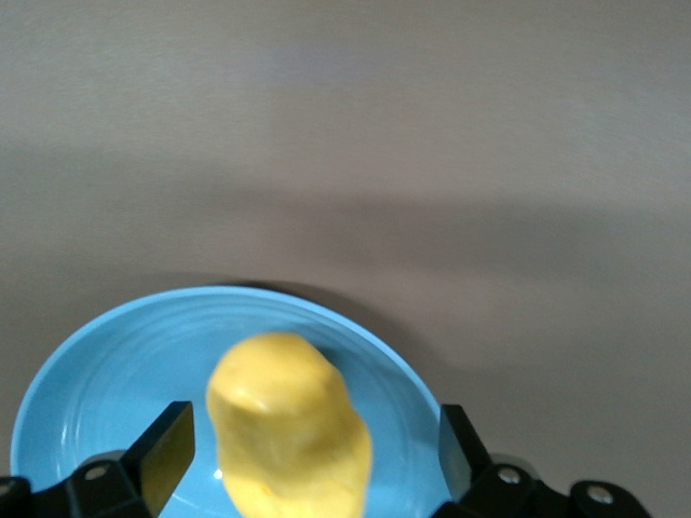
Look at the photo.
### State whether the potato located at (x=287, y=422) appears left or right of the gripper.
left

